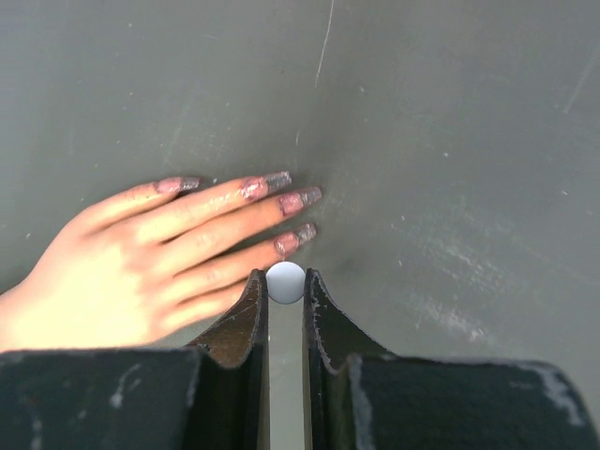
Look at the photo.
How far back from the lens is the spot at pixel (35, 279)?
20.7 cm
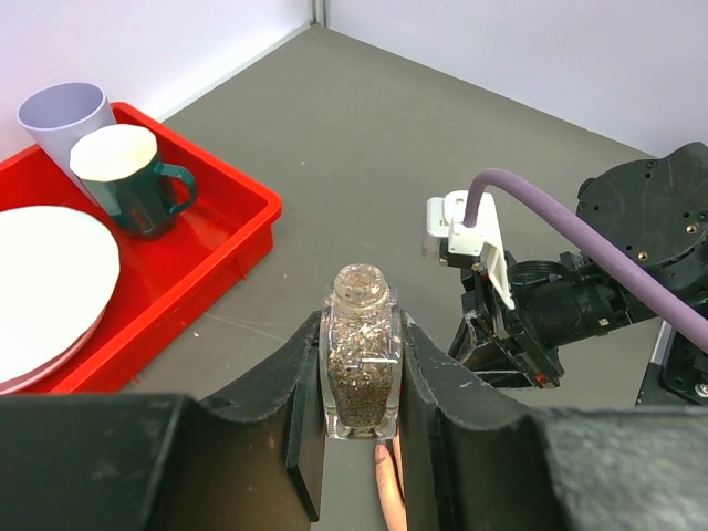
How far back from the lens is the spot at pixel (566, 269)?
28.7 cm
